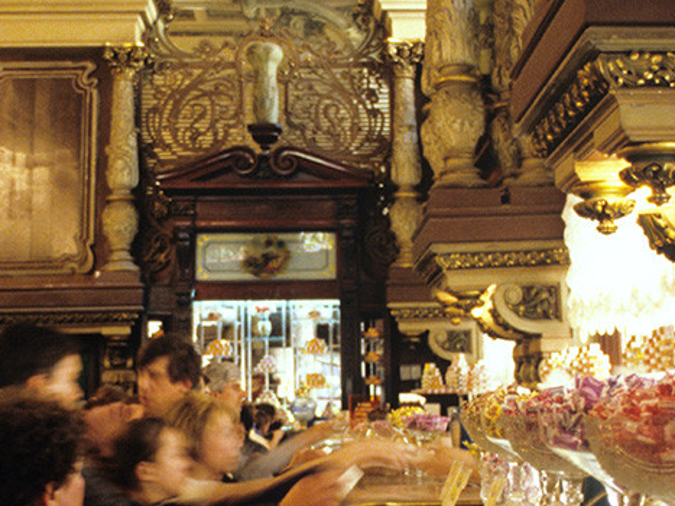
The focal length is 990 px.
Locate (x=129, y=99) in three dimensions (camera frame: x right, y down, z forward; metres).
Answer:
(-2.14, -1.59, 10.32)

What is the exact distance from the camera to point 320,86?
1052 centimetres

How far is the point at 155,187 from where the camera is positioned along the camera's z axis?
33.8ft

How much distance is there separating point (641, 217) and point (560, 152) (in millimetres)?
451

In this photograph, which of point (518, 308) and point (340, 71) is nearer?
point (518, 308)

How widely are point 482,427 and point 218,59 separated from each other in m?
8.74

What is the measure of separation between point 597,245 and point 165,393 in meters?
3.04

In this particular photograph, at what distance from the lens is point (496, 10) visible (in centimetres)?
521

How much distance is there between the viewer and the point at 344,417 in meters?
5.89

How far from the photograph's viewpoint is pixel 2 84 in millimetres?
10372

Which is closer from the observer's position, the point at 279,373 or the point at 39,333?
the point at 39,333

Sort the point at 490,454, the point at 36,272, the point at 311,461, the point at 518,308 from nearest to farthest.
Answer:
the point at 311,461, the point at 490,454, the point at 518,308, the point at 36,272

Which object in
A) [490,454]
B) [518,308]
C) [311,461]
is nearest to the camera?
[311,461]

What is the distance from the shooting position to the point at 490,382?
6.14 metres

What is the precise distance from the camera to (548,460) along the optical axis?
196 centimetres

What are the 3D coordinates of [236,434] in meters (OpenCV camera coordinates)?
(-0.35, 0.63, 3.46)

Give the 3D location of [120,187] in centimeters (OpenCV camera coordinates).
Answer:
(-218, -66, 1009)

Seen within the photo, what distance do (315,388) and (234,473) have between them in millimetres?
5993

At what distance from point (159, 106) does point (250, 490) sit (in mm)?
8909

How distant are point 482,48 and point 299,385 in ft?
17.6

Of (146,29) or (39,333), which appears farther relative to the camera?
(146,29)

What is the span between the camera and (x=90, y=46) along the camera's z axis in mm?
10422

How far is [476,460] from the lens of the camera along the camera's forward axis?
2757 mm
